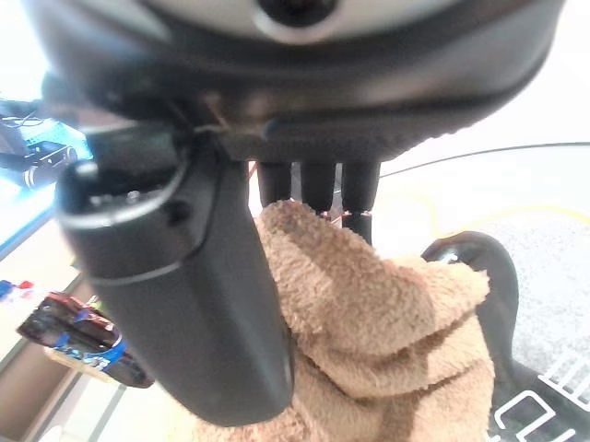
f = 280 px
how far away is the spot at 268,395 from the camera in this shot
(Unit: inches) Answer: It's roughly 3 inches from the lens.
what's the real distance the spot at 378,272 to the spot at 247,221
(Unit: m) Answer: The distance is about 0.04 meters.
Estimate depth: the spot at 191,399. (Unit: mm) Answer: Close to 73 millimeters.
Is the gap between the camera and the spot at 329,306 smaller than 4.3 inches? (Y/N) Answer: Y
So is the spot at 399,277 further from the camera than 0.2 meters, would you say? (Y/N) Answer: N
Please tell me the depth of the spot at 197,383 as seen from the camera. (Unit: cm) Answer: That's 7 centimeters.
